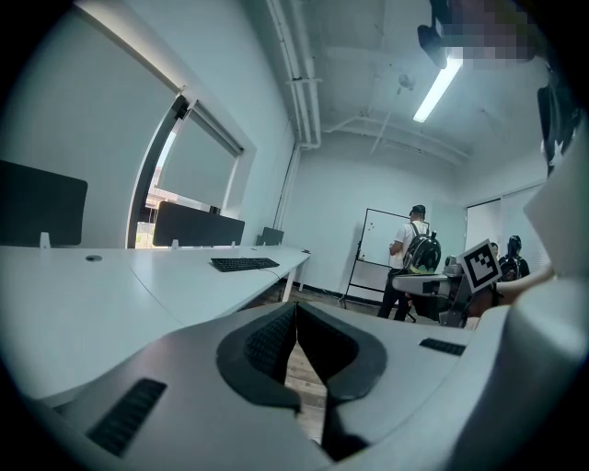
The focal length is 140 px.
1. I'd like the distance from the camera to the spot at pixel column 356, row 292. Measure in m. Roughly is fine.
2.42
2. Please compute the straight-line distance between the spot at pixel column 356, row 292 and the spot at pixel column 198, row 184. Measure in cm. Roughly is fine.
288
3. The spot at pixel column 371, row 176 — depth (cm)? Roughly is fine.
241
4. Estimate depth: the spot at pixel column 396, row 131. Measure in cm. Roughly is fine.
205
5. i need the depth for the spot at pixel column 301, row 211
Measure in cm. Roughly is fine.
261
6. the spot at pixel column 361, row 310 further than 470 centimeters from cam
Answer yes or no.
no
